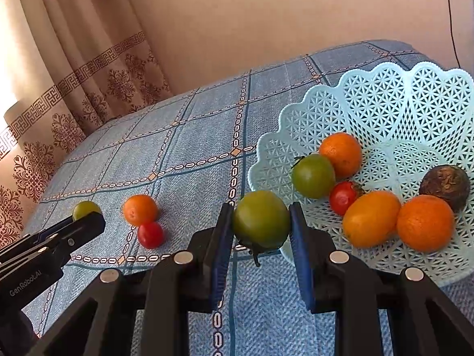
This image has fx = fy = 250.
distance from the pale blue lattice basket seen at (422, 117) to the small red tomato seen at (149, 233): 0.30 m
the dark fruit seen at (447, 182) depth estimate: 0.14 m
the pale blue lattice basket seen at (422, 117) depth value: 0.21 m
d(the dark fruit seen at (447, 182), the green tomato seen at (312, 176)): 0.10 m
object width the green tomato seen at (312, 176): 0.03 m
